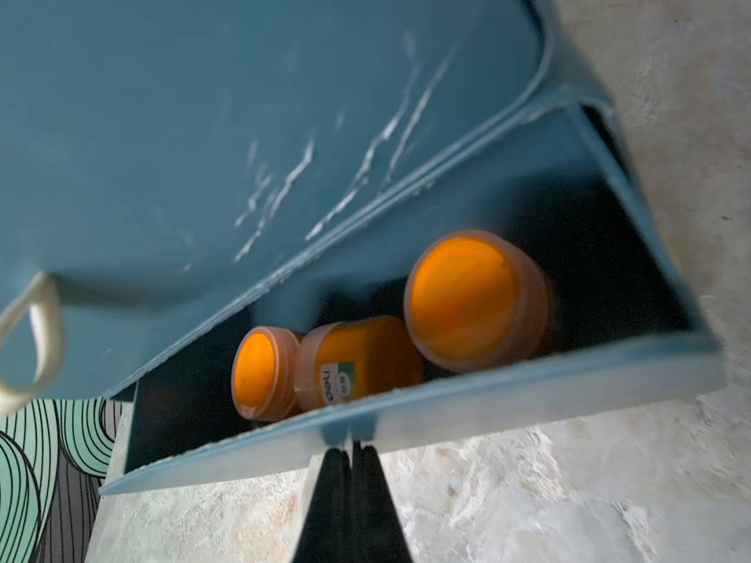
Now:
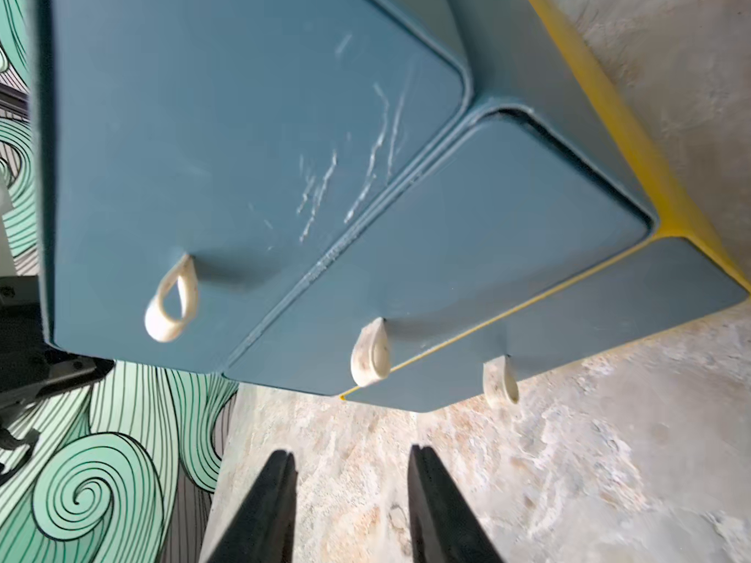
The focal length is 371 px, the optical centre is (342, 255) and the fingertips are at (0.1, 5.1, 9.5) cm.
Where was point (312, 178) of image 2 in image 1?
[267, 179]
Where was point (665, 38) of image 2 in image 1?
[606, 35]
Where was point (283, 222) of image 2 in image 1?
[212, 236]
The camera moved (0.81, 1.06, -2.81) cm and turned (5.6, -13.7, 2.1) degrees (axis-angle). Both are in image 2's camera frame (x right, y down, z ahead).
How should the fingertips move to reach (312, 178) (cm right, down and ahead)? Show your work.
Match in image 1: (267, 179)
Lens distortion: small
Without the rotation = (267, 179) rotated by (-5.6, 13.7, -2.1) degrees = (355, 219)
Shift in x = 355 - 312 = 43 px
Pixels from centre = 355 - 342 = 13 px
Depth = (focal length · move right - pixels from centre · move ahead) / shift = (371 · 0.81 - 13 · (-2.81)) / 43 = (300.51 - (-36.53)) / 43 = 337.04 / 43 = 7.8 cm
Right of the camera = (x - centre x) · depth / focal length = (312 - 342) · 7.8 / 371 = -0.6 cm
Down from the camera = (y - centre y) · depth / focal length = (178 - 255) · 7.8 / 371 = -1.6 cm
Offset = (right, down, depth) - fingertips = (-0.6, -1.6, 7.8) - (0.1, 5.1, 9.5) = (-0.7, -6.7, -1.7) cm
Between the fingers? no
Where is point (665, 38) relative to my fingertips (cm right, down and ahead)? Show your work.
Match in image 1: (606, 35)
Lens distortion: small
Without the rotation = (606, 35) rotated by (-5.6, 13.7, -2.1) degrees = (737, 26)
Shift in x = 737 - 665 = 72 px
Pixels from centre = 737 - 342 = 395 px
Depth = (focal length · move right - pixels from centre · move ahead) / shift = (371 · 0.81 - 395 · (-2.81)) / 72 = (300.51 - (-1109.95)) / 72 = 1410.46 / 72 = 19.6 cm
Right of the camera ≈ 17.1 cm
Down from the camera ≈ -10.7 cm
Offset = (right, down, depth) - fingertips = (17.1, -10.7, 19.6) - (0.1, 5.1, 9.5) = (17.0, -15.8, 10.1) cm
Between the fingers? no
